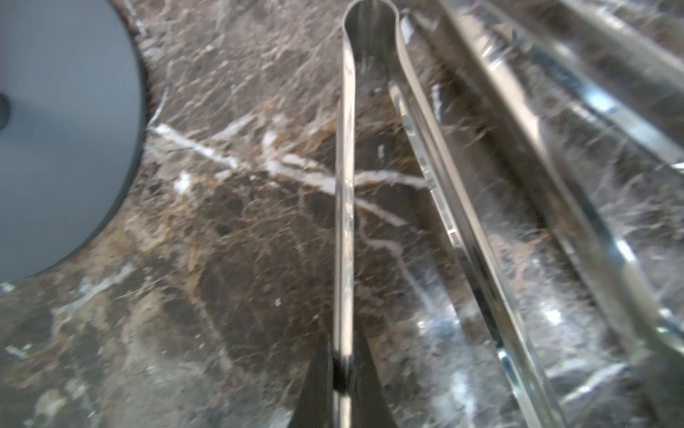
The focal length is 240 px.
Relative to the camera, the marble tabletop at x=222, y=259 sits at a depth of 10cm.
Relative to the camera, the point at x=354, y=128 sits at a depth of 10cm.
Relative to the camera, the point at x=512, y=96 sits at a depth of 10cm.
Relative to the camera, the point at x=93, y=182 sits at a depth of 10cm.
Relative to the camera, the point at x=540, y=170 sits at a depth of 10cm.
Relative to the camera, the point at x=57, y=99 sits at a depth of 11cm.
